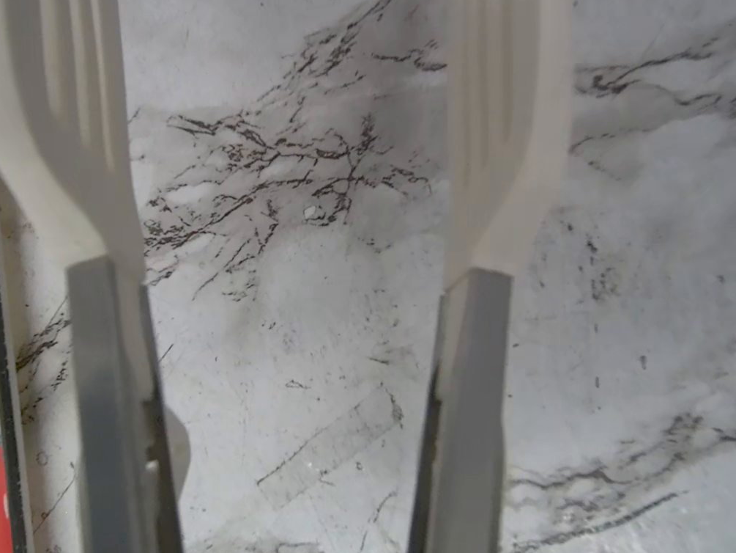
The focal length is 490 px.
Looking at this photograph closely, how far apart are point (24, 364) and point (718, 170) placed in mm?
254

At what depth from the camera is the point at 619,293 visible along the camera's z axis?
0.159 m

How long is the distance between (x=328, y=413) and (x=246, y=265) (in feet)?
0.188

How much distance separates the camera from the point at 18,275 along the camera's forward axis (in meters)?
0.190

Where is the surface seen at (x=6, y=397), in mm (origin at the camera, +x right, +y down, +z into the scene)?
(-139, 43, 172)

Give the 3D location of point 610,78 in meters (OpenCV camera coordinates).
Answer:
(0.072, -0.056, 0.161)

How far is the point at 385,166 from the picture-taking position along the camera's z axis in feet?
0.557

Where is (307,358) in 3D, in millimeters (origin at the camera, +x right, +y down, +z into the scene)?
(-22, 27, 173)

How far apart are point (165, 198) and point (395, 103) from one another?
0.091 m

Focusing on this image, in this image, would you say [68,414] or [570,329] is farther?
[68,414]

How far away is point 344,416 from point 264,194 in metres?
0.079

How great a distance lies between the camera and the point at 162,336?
0.592 ft

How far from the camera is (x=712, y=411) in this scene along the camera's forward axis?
0.155m

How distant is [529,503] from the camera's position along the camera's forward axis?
16.2cm

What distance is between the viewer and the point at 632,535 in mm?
158

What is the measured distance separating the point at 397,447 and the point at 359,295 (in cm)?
4.9

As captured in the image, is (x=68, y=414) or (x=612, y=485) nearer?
(x=612, y=485)

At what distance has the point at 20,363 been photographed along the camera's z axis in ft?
0.621

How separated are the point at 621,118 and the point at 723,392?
8.0cm

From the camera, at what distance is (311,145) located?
0.173 metres
